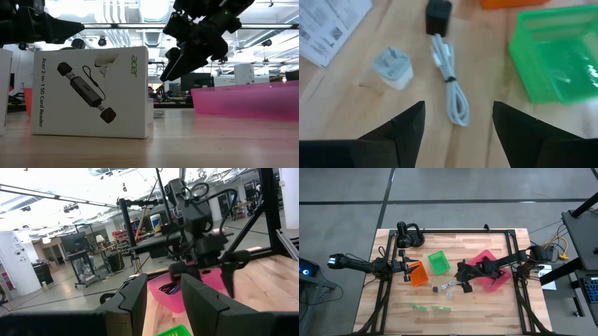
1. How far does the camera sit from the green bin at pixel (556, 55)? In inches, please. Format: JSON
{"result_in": 8.8}
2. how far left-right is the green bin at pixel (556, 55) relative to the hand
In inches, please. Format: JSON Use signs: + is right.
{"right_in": 6.0}
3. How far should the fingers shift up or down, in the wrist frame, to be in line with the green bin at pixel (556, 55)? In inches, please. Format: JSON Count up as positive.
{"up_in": 0.6}
